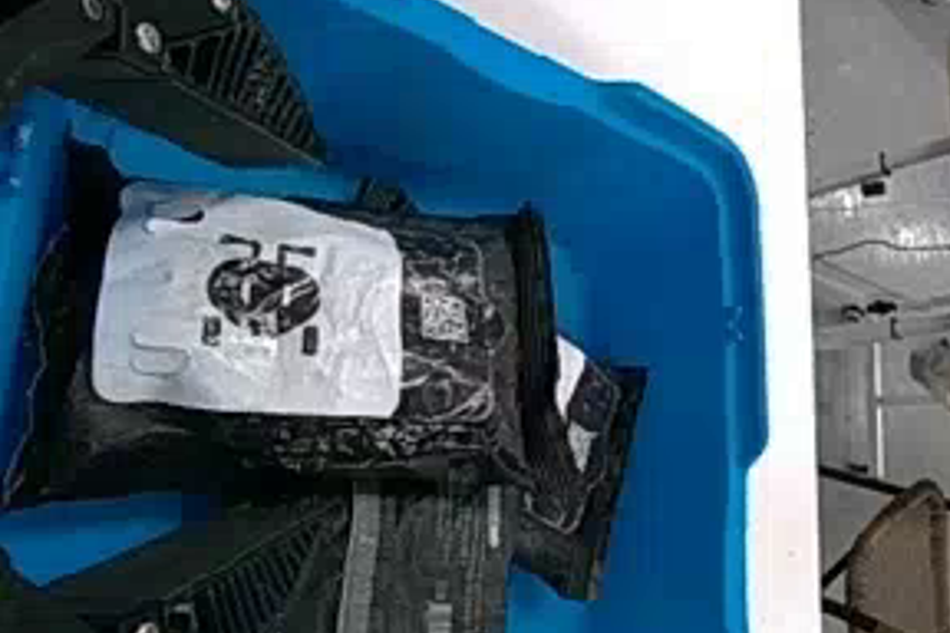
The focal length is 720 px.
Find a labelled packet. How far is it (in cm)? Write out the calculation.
Location: (268, 334)
Endpoints: (34, 328), (552, 309)
Size in pixels = √((552 - 34)² + (328 - 309)²) = 518 px
True size ≈ 12.7 cm
Distance from the camera = focal length · true size / size in pixels = 720 · 12.7 / 518 = 17.7 cm
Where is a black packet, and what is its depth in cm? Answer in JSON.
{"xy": [103, 450], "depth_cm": 15.1}
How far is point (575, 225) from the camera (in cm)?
29.5
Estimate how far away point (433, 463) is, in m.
0.186
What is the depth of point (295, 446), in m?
0.166
